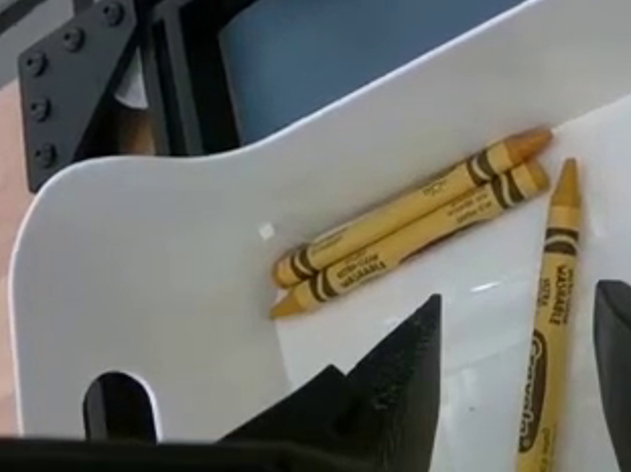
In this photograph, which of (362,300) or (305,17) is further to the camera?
(305,17)

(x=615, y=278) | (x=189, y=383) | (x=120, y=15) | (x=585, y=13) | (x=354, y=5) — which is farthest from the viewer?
(x=120, y=15)

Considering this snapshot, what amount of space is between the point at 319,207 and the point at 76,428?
7.8cm

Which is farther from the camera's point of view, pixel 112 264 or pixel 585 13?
pixel 112 264

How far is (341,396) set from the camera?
0.225 ft

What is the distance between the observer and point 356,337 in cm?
19.3

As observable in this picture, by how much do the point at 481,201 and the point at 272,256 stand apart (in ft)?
0.213

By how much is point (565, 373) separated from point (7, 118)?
262mm

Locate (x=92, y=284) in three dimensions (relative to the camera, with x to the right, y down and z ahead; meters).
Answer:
(-0.049, 0.011, 0.161)

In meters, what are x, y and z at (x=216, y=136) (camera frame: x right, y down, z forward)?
(-0.032, -0.033, 0.227)

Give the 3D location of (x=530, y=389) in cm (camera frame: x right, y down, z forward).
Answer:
(5.3, 3.8, 15.8)

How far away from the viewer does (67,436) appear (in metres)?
0.150

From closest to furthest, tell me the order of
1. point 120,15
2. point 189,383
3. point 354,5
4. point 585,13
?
point 585,13, point 189,383, point 354,5, point 120,15

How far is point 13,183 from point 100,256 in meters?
0.160

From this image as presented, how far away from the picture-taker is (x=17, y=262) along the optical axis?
15.2 centimetres

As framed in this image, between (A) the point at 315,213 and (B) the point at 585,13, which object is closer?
(B) the point at 585,13

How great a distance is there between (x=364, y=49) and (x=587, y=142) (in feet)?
0.275

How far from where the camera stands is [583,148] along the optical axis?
0.164m

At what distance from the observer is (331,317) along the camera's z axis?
19.8 centimetres

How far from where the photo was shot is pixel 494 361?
0.171m

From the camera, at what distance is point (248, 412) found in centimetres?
18.8

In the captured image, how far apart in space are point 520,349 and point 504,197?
40mm

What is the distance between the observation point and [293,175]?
16.8 cm
